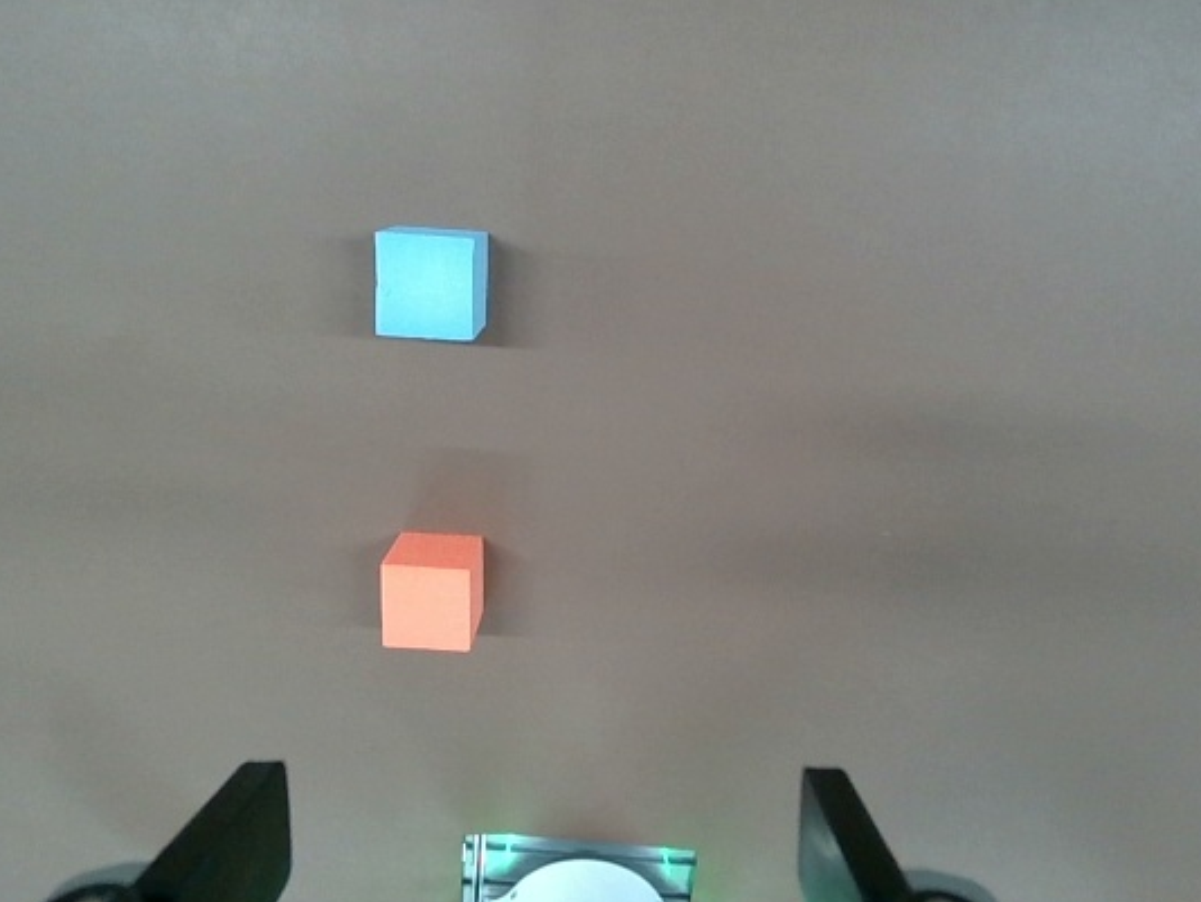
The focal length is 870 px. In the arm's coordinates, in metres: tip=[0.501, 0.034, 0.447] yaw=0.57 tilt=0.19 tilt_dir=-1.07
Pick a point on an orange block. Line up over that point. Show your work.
Orange block: at (432, 572)
Where the gripper would land: (596, 355)
Gap right in the image ~ -0.110 m
Gap up in the image ~ -0.137 m
Image right, in the arm's axes = (cos(yaw), sin(yaw)) = (cos(0.57), sin(0.57)) = (0.842, 0.540)
Image up, in the arm's axes = (-sin(yaw), cos(yaw)) = (-0.540, 0.842)
Move = gap right * image right + gap up * image up = -0.110 * (0.842, 0.540) + (-0.137) * (-0.540, 0.842) = (-0.019, -0.175) m
New position = tip + move = (0.501, 0.034) + (-0.019, -0.175) = (0.482, -0.141) m
Length of the move = sqrt((-0.019)**2 + (-0.175)**2) = 0.176 m
Lined up before the move (within 0.02 m)? 0.176 >= 0.02, so no
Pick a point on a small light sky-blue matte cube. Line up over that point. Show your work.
Small light sky-blue matte cube: at (432, 273)
Where the gripper would land: (596, 355)
Gap right in the image ~ -0.095 m
Gap up in the image ~ 0.062 m
Image right, in the arm's axes = (cos(yaw), sin(yaw)) = (cos(0.57), sin(0.57)) = (0.842, 0.540)
Image up, in the arm's axes = (-sin(yaw), cos(yaw)) = (-0.540, 0.842)
Move = gap right * image right + gap up * image up = -0.095 * (0.842, 0.540) + 0.062 * (-0.540, 0.842) = (-0.113, 0.001) m
New position = tip + move = (0.501, 0.034) + (-0.113, 0.001) = (0.388, 0.035) m
Length of the move = sqrt((-0.113)**2 + 0.001**2) = 0.113 m
Lined up before the move (within 0.02 m)? 0.113 >= 0.02, so no
